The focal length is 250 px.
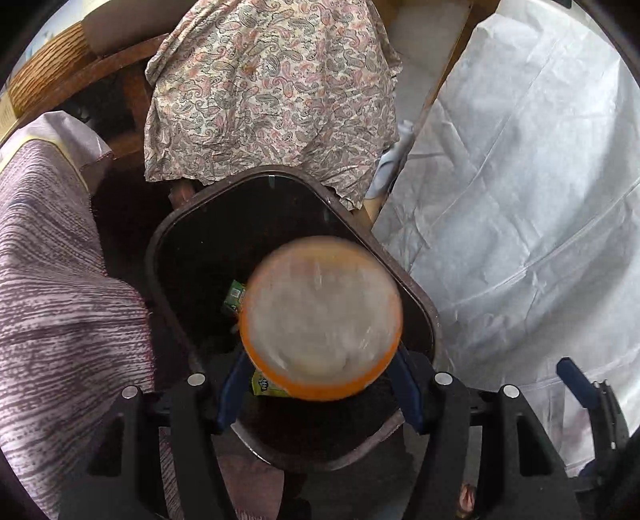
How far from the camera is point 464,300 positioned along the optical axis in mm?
373

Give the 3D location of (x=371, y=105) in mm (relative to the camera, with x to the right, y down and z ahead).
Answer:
(117, -377, 469)

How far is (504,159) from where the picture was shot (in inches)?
9.11

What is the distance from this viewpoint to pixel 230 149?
18.91 inches

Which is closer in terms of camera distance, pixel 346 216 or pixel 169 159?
pixel 346 216

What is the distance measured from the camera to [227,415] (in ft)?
0.221

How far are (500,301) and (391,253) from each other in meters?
0.286

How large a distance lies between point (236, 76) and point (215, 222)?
0.304 m

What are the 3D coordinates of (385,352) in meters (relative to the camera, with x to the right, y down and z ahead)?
(0.022, 0.029, 0.078)

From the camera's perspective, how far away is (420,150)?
41.9 cm

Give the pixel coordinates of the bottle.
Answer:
(321, 318)

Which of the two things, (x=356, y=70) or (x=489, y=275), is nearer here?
(x=489, y=275)

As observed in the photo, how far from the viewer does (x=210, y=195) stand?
0.806 feet

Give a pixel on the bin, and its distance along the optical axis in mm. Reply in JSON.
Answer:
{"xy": [416, 288], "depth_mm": 226}

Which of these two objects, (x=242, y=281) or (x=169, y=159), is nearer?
(x=242, y=281)

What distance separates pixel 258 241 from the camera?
0.352 m

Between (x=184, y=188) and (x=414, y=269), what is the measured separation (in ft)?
1.964

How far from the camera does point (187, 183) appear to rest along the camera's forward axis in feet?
1.781

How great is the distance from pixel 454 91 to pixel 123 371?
50.0 cm
